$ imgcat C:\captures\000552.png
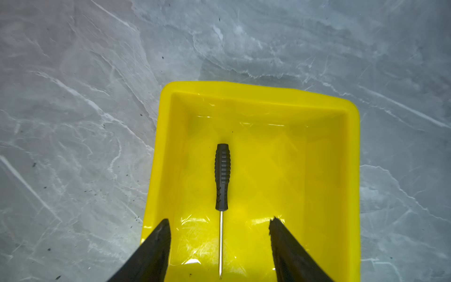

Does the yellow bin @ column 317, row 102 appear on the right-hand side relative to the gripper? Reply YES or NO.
YES
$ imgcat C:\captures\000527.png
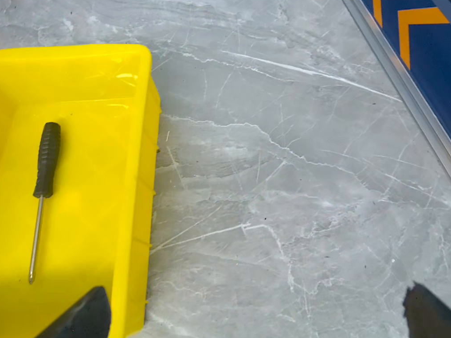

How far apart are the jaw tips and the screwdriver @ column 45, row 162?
Distance is 28.8 cm.
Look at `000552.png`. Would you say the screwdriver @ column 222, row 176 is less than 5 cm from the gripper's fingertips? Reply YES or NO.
NO
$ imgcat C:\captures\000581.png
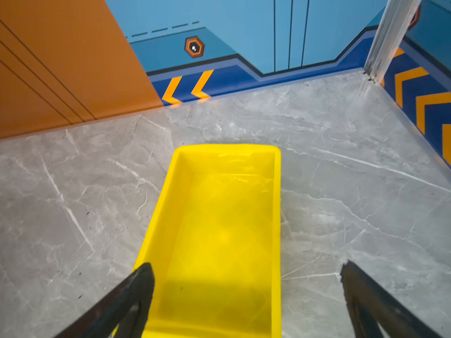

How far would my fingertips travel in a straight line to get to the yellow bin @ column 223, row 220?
Distance is 23.1 cm.
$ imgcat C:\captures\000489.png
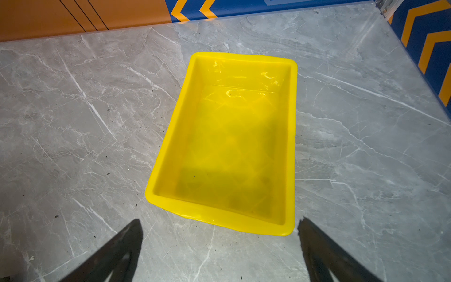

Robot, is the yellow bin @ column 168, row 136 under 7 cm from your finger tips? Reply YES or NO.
NO
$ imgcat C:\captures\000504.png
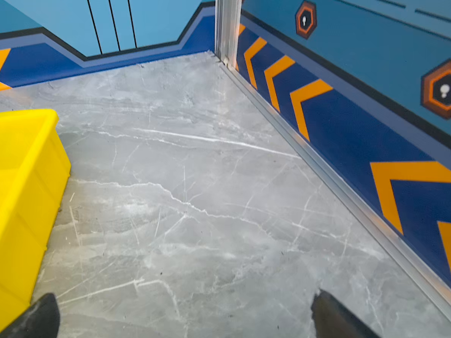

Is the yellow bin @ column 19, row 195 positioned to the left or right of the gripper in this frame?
Left, as far as I can tell.
